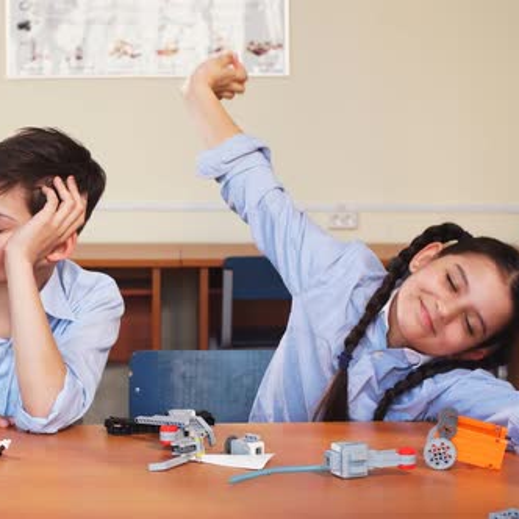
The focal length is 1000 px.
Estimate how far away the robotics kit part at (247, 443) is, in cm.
134.1
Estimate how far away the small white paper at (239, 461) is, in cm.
131.2
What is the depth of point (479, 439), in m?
1.329
